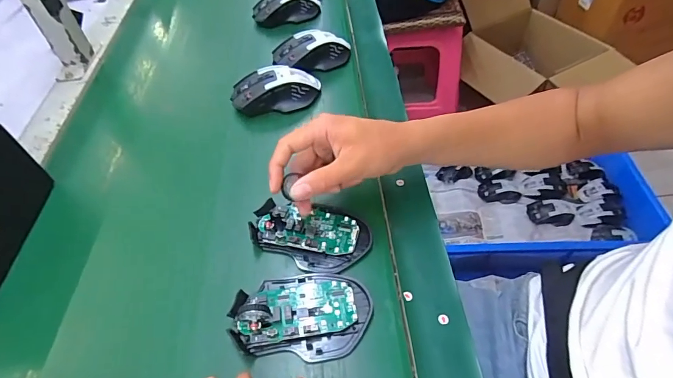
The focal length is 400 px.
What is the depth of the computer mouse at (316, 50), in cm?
58.2
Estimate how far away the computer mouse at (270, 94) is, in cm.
53.4
